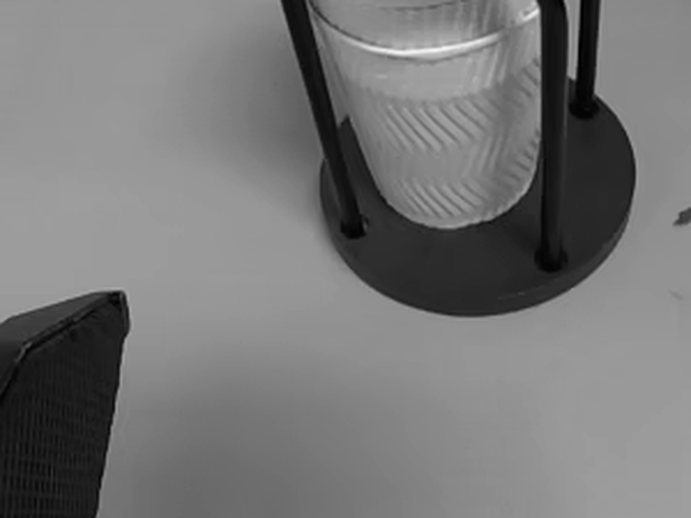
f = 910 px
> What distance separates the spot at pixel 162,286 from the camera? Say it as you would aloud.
Thirty centimetres
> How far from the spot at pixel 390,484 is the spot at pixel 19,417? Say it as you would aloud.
Nineteen centimetres
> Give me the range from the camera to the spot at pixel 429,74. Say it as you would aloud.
Twenty-three centimetres
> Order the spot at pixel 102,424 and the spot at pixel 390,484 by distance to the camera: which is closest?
The spot at pixel 102,424
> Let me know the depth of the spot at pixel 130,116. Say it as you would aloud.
Thirty-four centimetres
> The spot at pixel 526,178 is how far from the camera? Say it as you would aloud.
Twenty-eight centimetres
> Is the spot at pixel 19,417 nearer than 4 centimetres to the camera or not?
No
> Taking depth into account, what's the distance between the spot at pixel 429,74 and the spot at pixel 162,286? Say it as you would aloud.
Twelve centimetres
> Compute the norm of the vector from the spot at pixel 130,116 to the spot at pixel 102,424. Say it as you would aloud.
Twenty-six centimetres
